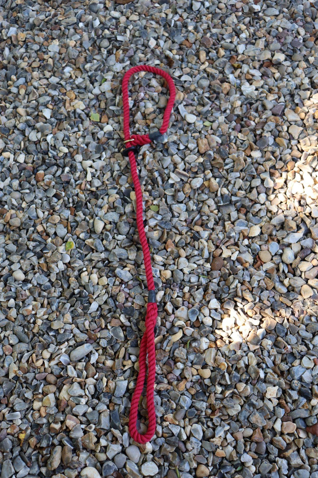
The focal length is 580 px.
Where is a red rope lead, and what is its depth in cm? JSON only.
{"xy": [148, 263], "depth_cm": 122.4}
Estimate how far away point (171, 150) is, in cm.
135.7
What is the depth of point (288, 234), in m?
1.276
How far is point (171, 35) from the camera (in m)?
1.507
